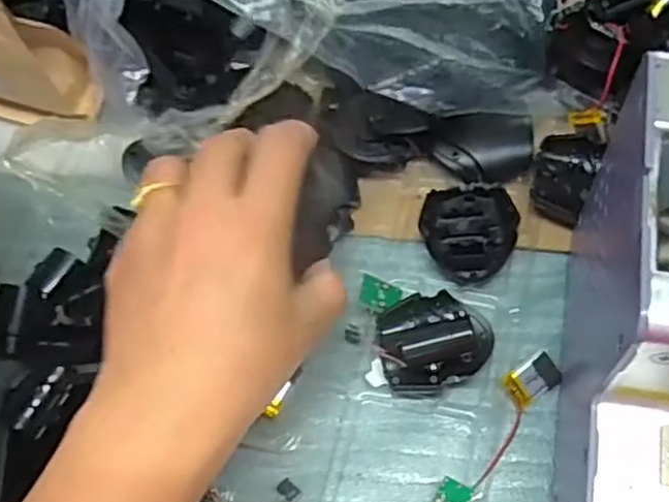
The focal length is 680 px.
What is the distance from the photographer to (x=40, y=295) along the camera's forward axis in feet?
1.299

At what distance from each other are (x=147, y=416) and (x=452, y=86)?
0.236 meters

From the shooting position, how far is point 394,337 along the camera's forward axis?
1.190 feet

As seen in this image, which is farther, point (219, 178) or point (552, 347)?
point (552, 347)

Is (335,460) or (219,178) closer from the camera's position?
(219,178)

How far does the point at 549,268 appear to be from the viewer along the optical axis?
0.380 metres

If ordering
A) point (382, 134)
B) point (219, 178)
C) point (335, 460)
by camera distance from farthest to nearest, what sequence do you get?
1. point (382, 134)
2. point (335, 460)
3. point (219, 178)

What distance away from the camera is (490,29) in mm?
384

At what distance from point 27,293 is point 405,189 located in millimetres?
216

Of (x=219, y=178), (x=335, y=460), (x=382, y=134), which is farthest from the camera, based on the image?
(x=382, y=134)

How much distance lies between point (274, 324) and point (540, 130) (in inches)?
9.27

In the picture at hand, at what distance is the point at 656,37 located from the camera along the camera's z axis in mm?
371

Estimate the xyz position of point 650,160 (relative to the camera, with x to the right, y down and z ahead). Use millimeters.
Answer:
(116, -32, 243)

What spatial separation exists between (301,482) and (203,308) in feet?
0.408

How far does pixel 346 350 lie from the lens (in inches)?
14.48

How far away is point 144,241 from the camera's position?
0.285 metres

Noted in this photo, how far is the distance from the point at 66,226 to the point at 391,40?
0.216 metres

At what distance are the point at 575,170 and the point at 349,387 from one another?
18.4 cm

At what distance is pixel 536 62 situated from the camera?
41.7cm

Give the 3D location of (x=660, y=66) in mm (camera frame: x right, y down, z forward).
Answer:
(127, -70, 264)

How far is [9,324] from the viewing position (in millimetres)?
386

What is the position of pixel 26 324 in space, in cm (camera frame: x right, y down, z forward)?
(-16.2, 4.3, 39.0)
